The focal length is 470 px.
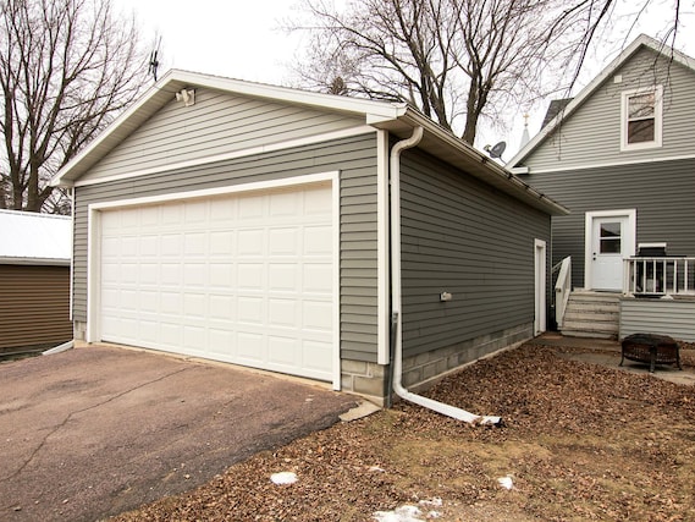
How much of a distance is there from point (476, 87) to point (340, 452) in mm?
15546

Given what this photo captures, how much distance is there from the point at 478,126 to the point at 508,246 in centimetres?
1032

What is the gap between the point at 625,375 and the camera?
670 centimetres

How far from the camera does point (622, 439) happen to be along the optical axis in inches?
173

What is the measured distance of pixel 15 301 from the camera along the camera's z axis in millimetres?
12734

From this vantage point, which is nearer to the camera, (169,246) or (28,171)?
(169,246)

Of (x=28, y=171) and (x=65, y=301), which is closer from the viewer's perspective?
(x=65, y=301)

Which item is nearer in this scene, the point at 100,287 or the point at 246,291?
the point at 246,291

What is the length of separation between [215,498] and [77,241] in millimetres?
7167

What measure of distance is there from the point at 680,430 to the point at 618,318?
654cm

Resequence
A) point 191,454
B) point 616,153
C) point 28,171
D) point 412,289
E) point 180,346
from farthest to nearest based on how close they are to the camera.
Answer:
point 28,171, point 616,153, point 180,346, point 412,289, point 191,454

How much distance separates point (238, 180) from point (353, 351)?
111 inches

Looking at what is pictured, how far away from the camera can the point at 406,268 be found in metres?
5.28

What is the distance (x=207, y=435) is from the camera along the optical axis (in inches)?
161

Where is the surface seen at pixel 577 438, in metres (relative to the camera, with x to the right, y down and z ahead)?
(2.15, 1.66, 4.41)

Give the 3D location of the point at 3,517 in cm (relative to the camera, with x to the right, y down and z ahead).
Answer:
(-217, 162, 292)

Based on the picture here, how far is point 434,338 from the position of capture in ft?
19.5

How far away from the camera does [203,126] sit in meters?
6.74

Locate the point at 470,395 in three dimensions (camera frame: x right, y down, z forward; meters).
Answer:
(1.48, 1.61, 5.64)

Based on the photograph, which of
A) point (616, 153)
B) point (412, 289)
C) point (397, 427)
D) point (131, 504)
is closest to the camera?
point (131, 504)

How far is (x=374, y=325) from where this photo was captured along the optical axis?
5.02 metres

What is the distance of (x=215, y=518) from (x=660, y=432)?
4185mm

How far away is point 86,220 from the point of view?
8501 millimetres
